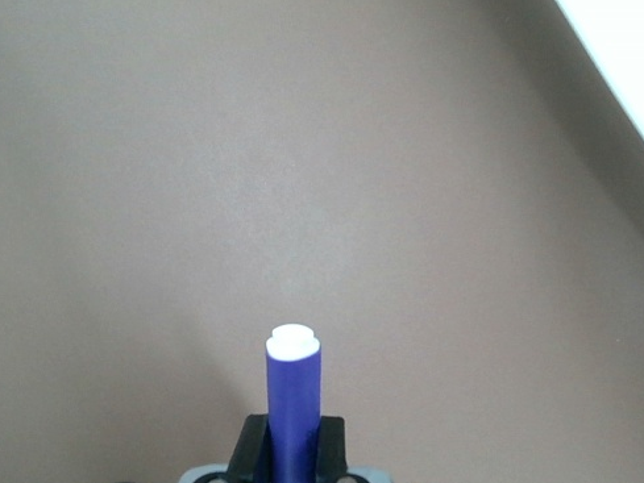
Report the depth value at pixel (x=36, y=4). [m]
0.366 m
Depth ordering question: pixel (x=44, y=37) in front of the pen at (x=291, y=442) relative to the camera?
No
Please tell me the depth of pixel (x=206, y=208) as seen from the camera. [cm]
36.8 cm
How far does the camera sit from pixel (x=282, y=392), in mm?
143 mm
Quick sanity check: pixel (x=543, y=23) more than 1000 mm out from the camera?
No
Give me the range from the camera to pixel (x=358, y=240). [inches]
15.0 in
